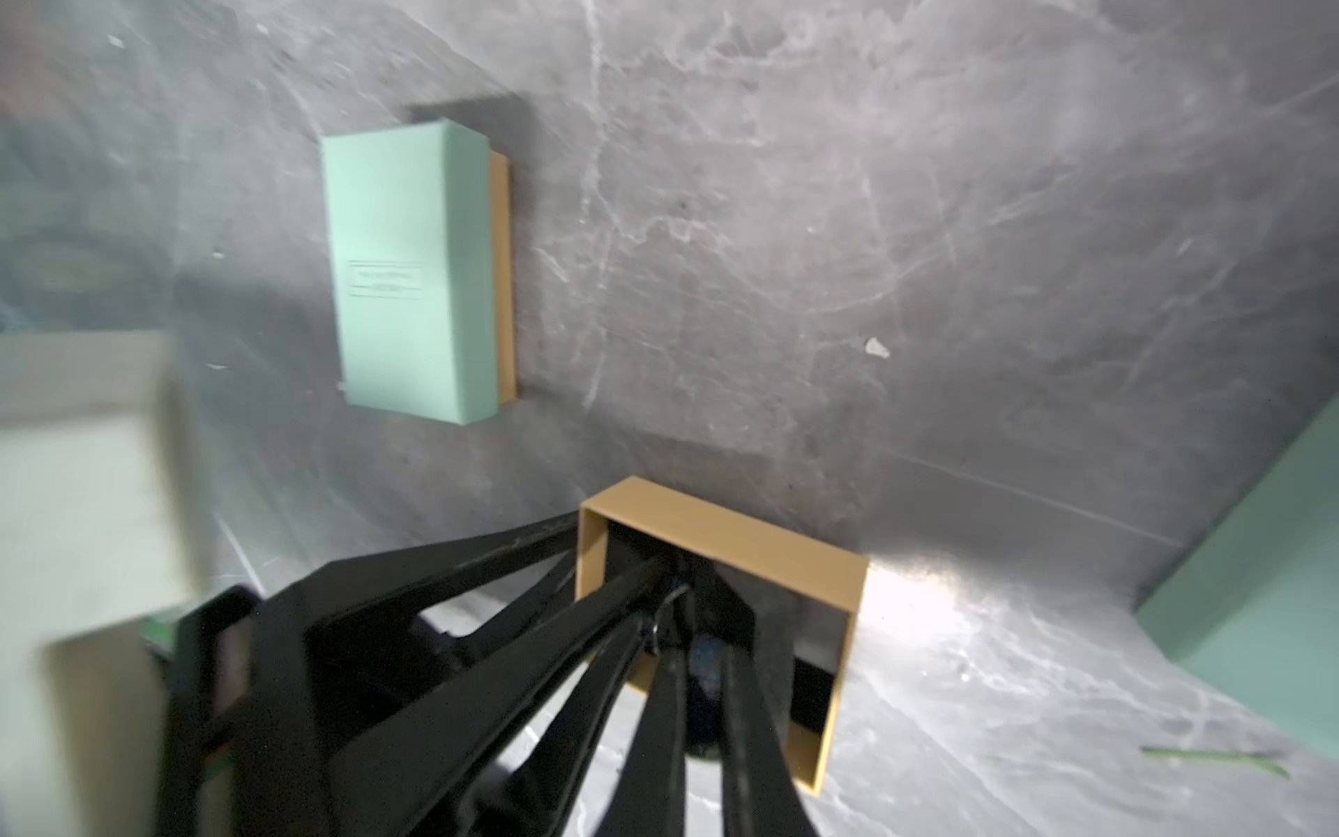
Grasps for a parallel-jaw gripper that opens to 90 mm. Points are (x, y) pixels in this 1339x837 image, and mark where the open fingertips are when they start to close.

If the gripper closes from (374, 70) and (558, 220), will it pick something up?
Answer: No

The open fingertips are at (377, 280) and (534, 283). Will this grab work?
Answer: Yes

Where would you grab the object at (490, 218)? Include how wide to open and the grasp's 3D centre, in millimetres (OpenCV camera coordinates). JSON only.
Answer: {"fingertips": [[499, 121], [502, 427]], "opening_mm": 90, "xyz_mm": [-61, -38, 153]}

